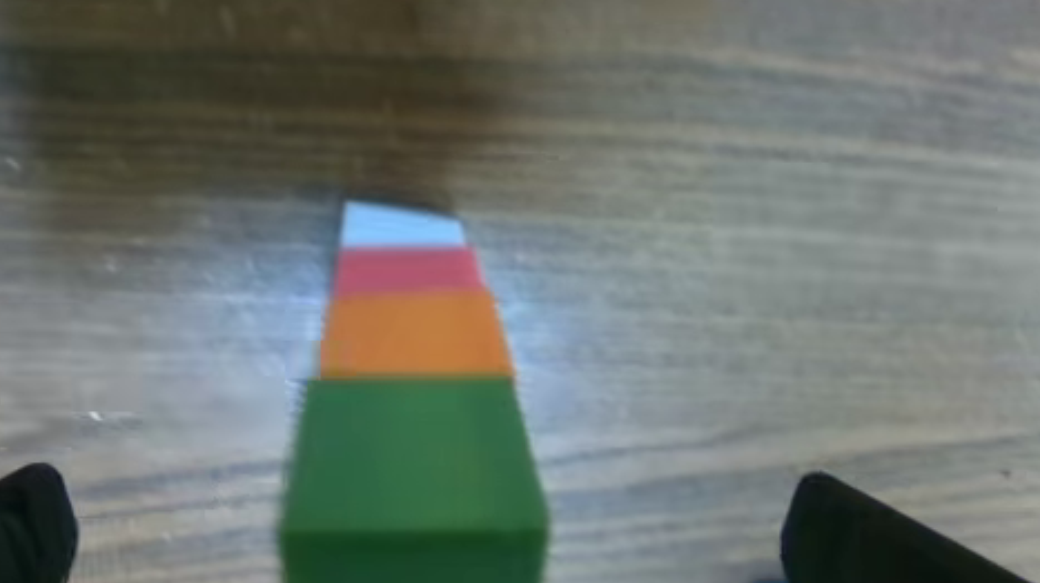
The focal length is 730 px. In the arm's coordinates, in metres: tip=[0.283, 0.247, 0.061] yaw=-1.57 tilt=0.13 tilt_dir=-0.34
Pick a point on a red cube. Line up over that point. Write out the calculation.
Red cube: at (408, 272)
Spot straight below the gripper: (416, 295)
Offset right in the picture ≈ -0.003 m
Offset up in the picture ≈ 0.022 m
Picture right, in the arm's axes = (cos(yaw), sin(yaw)) = (cos(-1.57), sin(-1.57)) = (0.001, -1.000)
Picture up, in the arm's axes = (-sin(yaw), cos(yaw)) = (1.000, 0.001)
Move = offset right × picture right + offset up × picture up = -0.003 × (0.001, -1.000) + 0.022 × (1.000, 0.001) = (0.022, 0.003) m
Target = tip + move = (0.283, 0.247) + (0.022, 0.003) = (0.305, 0.250) m
Length of the move = √(0.022² + 0.003²) = 0.022 m
Lined up already (within 0.02 m)? 0.022 ≥ 0.02, so no
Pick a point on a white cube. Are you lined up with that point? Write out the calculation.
White cube: at (401, 225)
Spot straight below the gripper: (416, 295)
Offset right in the picture ≈ -0.004 m
Offset up in the picture ≈ 0.018 m
Picture right, in the arm's axes = (cos(yaw), sin(yaw)) = (cos(-1.57), sin(-1.57)) = (0.001, -1.000)
Picture up, in the arm's axes = (-sin(yaw), cos(yaw)) = (1.000, 0.001)
Move = offset right × picture right + offset up × picture up = -0.004 × (0.001, -1.000) + 0.018 × (1.000, 0.001) = (0.018, 0.004) m
Target = tip + move = (0.283, 0.247) + (0.018, 0.004) = (0.301, 0.251) m
Length of the move = √(0.018² + 0.004²) = 0.018 m
Lined up (within 0.02 m)? 0.018 < 0.02, so yes
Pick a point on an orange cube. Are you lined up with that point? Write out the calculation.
Orange cube: at (417, 332)
Spot straight below the gripper: (416, 295)
Offset right in the picture ≈ -0.002 m
Offset up in the picture ≈ 0.022 m, after correcting for the viewing angle (in raw pixels, the point is below the landing spot)
Picture right, in the arm's axes = (cos(yaw), sin(yaw)) = (cos(-1.57), sin(-1.57)) = (0.001, -1.000)
Picture up, in the arm's axes = (-sin(yaw), cos(yaw)) = (1.000, 0.001)
Move = offset right × picture right + offset up × picture up = -0.002 × (0.001, -1.000) + 0.022 × (1.000, 0.001) = (0.022, 0.002) m
Target = tip + move = (0.283, 0.247) + (0.022, 0.002) = (0.305, 0.249) m
Length of the move = √(0.022² + 0.002²) = 0.022 m
Lined up (within 0.02 m)? 0.022 ≥ 0.02, so no
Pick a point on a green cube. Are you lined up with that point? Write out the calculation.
Green cube: at (413, 501)
Spot straight below the gripper: (416, 295)
Offset right in the picture ≈ -0.003 m
Offset up in the picture ≈ 0.019 m, after correcting for the viewing angle (in raw pixels, the point is below the landing spot)
Picture right, in the arm's axes = (cos(yaw), sin(yaw)) = (cos(-1.57), sin(-1.57)) = (0.001, -1.000)
Picture up, in the arm's axes = (-sin(yaw), cos(yaw)) = (1.000, 0.001)
Move = offset right × picture right + offset up × picture up = -0.003 × (0.001, -1.000) + 0.019 × (1.000, 0.001) = (0.019, 0.003) m
Target = tip + move = (0.283, 0.247) + (0.019, 0.003) = (0.302, 0.250) m
Length of the move = √(0.019² + 0.003²) = 0.019 m
Lined up (within 0.02 m)? 0.019 < 0.02, so yes
